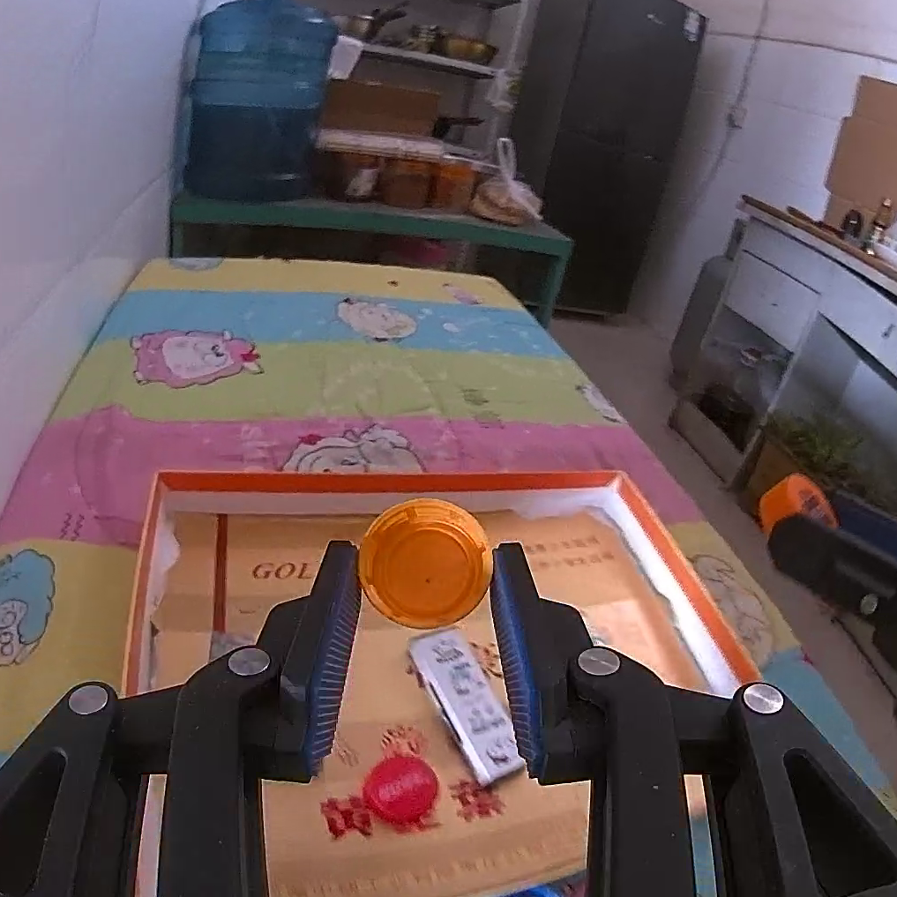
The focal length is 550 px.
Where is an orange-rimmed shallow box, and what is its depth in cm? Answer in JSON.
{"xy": [230, 546], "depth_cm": 28.0}
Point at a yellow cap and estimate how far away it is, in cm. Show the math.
Pixel: (427, 562)
Edges: (425, 498), (425, 627)
Size in pixels = 627 - 498 = 129 px
Physical size: about 3.1 cm
Distance from the camera = focal length * physical size / size in pixels = 550 * 3.1 / 129 = 13.2 cm
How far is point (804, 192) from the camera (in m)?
1.514
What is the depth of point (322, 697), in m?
0.074
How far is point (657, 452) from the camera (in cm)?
146.9
